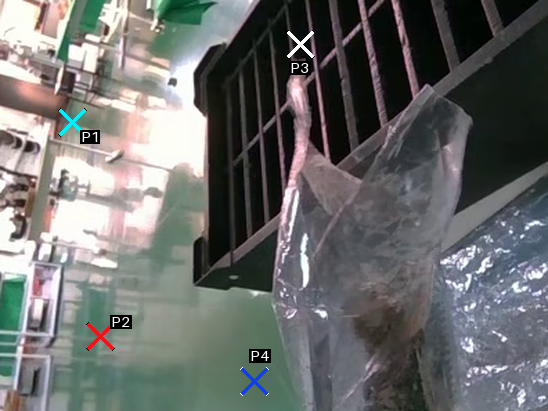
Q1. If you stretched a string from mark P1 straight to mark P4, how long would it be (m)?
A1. 6.09 metres.

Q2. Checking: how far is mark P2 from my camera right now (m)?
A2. 5.24 metres.

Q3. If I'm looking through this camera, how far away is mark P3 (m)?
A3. 0.63 metres.

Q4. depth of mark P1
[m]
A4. 7.73 metres.

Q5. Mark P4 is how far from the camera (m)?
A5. 2.65 metres.

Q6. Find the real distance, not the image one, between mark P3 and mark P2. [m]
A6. 5.13 metres.

